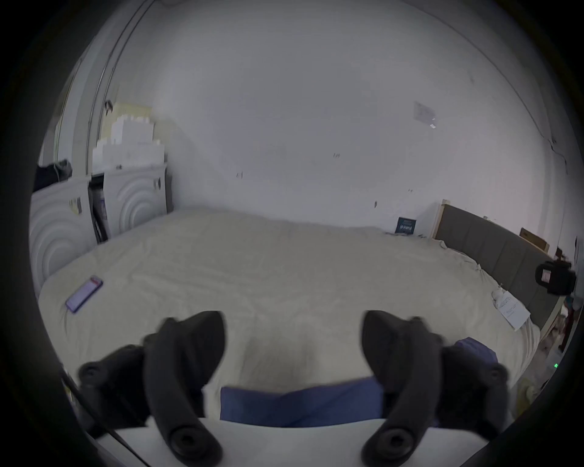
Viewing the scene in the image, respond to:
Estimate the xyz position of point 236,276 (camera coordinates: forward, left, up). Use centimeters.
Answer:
(57.0, 19.5, -14.9)

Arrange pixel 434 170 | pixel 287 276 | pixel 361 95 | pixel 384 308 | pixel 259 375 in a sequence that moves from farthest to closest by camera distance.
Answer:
pixel 434 170
pixel 361 95
pixel 287 276
pixel 384 308
pixel 259 375

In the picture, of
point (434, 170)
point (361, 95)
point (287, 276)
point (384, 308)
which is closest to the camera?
point (384, 308)

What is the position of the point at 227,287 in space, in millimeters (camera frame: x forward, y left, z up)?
(505, 208, -170)

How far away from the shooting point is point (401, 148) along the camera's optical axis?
3.286ft

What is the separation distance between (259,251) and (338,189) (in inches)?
27.69

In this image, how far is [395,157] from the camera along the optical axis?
1.026m

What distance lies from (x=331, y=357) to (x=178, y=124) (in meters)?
1.720

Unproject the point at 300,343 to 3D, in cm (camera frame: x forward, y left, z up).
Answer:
(33.4, -1.6, -24.2)

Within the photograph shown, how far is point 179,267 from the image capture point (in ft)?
1.890

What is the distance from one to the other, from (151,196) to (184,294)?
0.947m

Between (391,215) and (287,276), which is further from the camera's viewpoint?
(391,215)

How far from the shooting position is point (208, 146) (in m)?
1.086

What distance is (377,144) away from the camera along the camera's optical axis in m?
1.013

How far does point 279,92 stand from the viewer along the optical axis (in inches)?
37.00

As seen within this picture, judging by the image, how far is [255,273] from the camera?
23.80 inches

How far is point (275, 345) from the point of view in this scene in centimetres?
32.5

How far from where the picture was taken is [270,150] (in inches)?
42.61

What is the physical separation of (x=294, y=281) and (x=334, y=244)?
16.79 inches

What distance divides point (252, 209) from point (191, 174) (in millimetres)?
587

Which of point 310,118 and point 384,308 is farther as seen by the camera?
point 310,118

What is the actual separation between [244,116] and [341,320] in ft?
4.303
